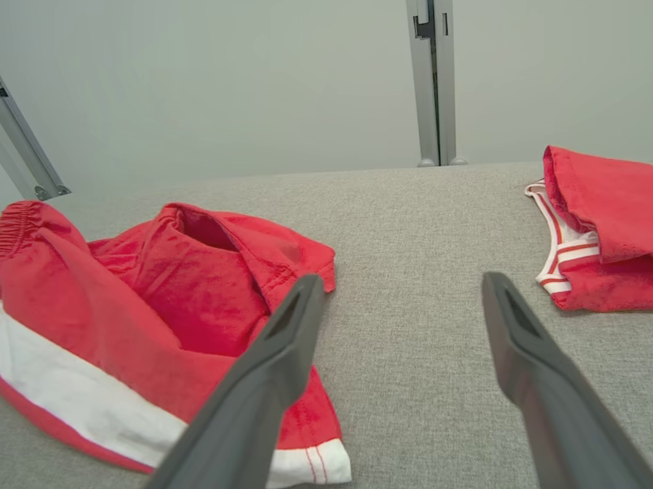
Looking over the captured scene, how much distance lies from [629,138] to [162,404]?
0.847 metres

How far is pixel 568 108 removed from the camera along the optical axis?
68.9 cm

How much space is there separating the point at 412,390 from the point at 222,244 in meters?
0.148

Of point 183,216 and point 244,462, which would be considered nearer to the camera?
point 244,462

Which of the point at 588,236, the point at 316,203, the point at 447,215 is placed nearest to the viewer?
the point at 588,236

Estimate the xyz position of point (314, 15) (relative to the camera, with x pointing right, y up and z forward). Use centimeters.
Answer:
(-2.0, 42.3, 75.3)

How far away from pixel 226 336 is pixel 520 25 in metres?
0.706

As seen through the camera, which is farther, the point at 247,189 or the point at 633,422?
the point at 247,189

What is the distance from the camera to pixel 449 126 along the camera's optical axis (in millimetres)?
778

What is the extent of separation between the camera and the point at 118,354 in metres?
0.242

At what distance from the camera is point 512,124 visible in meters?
0.737

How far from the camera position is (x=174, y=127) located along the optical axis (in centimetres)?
97.9

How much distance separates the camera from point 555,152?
0.335 meters

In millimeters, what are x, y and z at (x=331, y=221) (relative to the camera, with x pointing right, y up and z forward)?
(6, 22, 385)

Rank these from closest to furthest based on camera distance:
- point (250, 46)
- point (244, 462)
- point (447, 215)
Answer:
point (244, 462) → point (447, 215) → point (250, 46)

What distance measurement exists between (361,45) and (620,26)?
44.5 cm

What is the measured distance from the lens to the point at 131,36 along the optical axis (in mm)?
888

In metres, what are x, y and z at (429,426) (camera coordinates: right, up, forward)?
(0.052, -0.093, 0.199)

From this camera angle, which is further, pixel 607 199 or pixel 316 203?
pixel 316 203

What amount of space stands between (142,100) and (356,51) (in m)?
0.507

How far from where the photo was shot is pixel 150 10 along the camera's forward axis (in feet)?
2.770

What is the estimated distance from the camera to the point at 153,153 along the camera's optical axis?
104.0cm

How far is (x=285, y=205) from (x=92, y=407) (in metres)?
0.251
